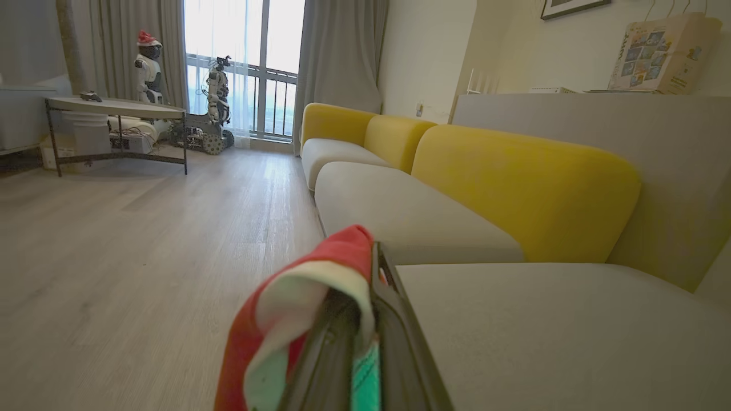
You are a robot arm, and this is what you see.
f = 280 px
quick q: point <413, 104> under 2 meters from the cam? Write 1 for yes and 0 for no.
0
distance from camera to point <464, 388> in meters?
0.320 meters.
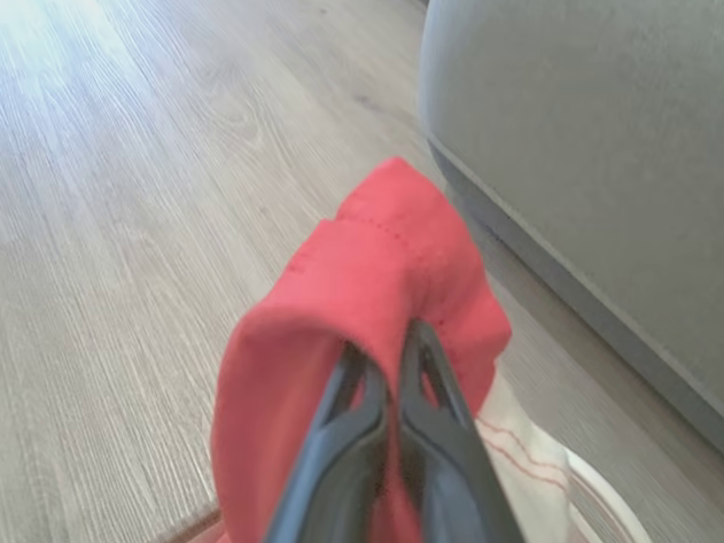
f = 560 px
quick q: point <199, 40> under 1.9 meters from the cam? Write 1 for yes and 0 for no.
1
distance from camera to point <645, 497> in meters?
0.457 meters.
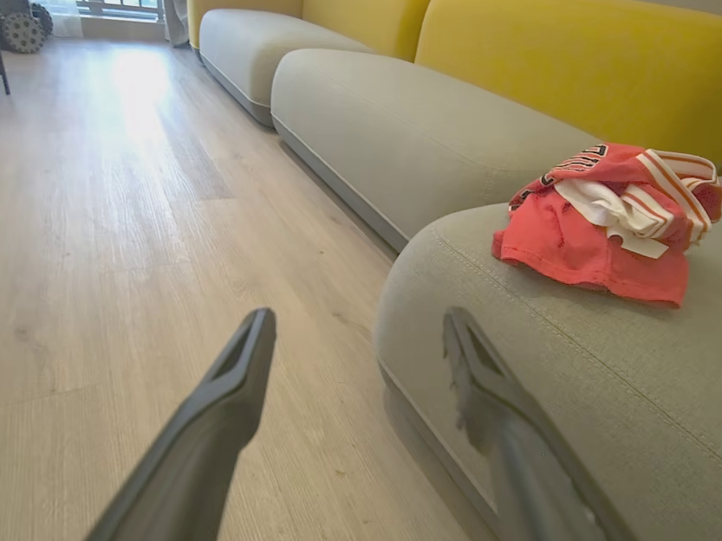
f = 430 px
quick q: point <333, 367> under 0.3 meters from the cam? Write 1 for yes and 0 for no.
0
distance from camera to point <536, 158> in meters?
0.843 meters.
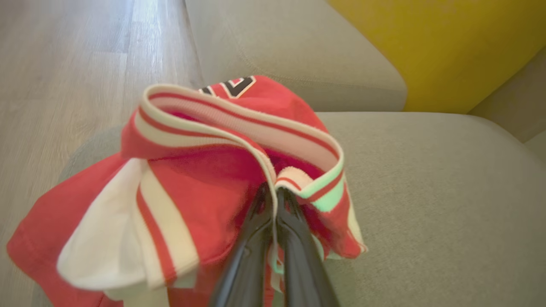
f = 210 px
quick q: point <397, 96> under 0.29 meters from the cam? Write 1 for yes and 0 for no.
0
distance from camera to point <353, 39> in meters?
0.751 meters.
